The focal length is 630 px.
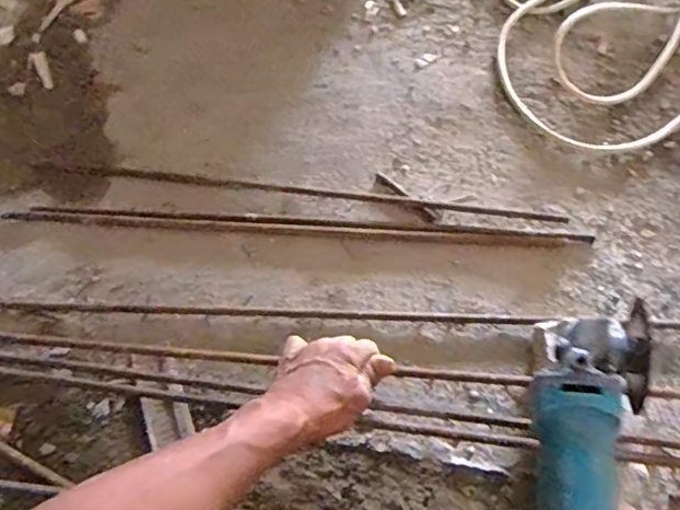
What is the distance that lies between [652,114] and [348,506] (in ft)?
1.95

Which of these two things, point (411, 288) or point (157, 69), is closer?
point (411, 288)

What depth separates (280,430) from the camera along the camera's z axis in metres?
0.49

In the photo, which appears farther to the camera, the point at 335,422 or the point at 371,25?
the point at 371,25

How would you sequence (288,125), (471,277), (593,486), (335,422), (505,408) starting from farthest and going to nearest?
1. (288,125)
2. (471,277)
3. (505,408)
4. (335,422)
5. (593,486)

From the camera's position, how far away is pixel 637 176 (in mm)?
736

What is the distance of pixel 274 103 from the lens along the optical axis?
2.708 ft

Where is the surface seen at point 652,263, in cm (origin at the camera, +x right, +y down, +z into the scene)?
(35.0, 1.0, 68.5)

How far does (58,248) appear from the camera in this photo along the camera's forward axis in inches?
29.41

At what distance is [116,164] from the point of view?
805 mm

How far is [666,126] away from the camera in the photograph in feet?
2.51

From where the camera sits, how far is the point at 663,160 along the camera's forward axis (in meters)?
0.74

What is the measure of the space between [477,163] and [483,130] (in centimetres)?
5.3

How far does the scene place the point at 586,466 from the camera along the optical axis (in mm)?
445

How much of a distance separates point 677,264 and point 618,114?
21.3 cm

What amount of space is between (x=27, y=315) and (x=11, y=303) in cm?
2.6

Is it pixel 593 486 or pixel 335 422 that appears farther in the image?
pixel 335 422

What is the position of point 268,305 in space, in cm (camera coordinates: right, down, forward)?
(-7.7, 5.6, 69.4)

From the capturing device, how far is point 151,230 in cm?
75.1

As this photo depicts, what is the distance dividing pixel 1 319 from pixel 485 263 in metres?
0.54

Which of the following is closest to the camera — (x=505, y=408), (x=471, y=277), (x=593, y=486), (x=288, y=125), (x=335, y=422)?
(x=593, y=486)

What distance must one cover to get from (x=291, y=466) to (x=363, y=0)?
24.79 inches

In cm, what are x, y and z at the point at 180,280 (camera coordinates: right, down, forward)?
(-17.5, 2.9, 71.3)
